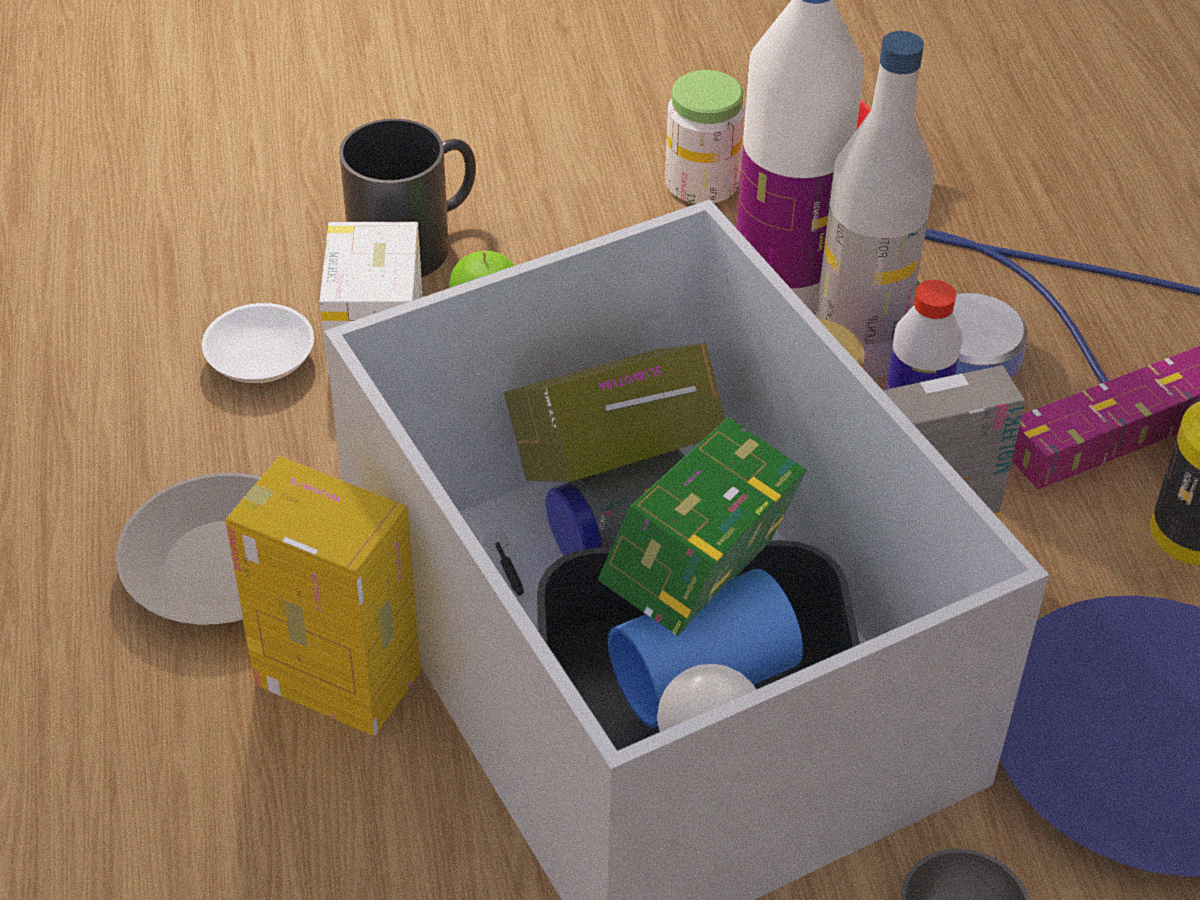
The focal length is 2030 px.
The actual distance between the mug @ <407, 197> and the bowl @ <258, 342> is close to 0.17 meters.
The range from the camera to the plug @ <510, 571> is 1.49 meters.
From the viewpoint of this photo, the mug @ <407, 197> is 1.66 meters away.
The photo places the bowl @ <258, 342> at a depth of 1.66 meters.
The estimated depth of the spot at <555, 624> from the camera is 1.44 meters.
